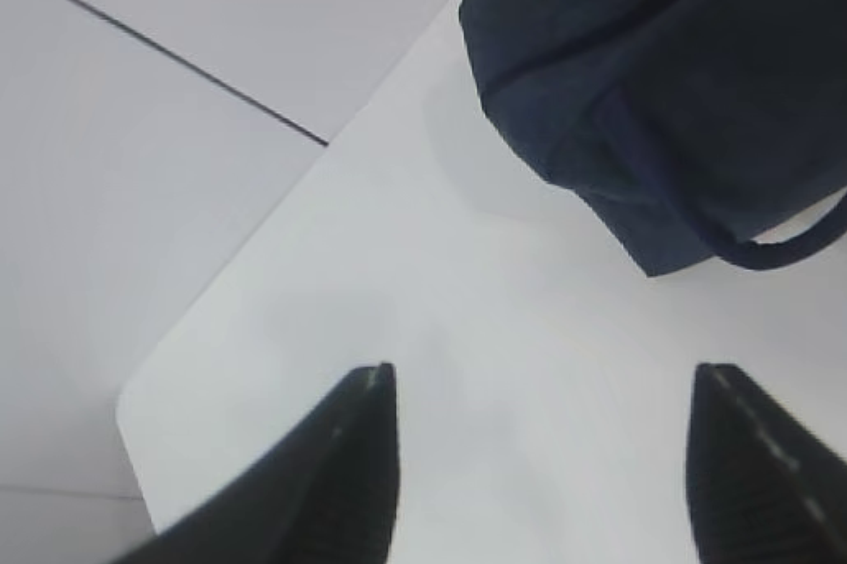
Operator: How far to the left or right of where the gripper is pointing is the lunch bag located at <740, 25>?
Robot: 8 cm to the right
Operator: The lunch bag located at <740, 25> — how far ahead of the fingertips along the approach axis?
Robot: 23 cm
